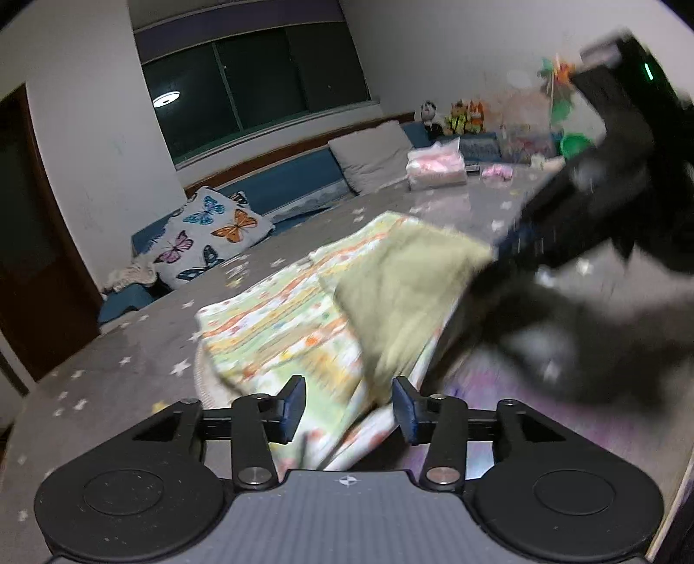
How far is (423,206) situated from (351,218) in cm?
13.3

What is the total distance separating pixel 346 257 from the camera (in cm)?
43.1

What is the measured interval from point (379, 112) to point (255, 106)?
120.8cm

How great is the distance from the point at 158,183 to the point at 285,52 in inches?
69.91

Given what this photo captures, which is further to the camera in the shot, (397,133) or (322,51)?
(322,51)

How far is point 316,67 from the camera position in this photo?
2.424 m

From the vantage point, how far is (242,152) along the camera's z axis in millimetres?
2194

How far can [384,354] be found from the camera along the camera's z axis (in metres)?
0.177

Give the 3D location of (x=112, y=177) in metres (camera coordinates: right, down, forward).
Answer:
(-1.394, -0.750, 1.413)

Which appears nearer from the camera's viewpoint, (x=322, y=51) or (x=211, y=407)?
(x=211, y=407)

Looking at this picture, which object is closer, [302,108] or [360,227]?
[360,227]

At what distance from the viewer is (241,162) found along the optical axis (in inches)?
82.50

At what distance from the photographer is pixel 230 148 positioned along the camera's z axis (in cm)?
214.1

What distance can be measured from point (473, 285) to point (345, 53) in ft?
11.118

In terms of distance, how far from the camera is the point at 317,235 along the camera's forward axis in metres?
0.554

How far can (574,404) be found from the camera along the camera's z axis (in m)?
0.162

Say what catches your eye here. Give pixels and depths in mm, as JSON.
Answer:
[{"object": "grey pillow", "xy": [372, 156], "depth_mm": 1962}, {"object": "tissue pack", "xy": [436, 167], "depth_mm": 596}, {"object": "purple cloth", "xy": [538, 396], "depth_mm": 179}, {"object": "garment", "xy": [303, 329], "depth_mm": 320}]

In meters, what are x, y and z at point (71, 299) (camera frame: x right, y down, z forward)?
(-1.779, -0.039, 1.496)
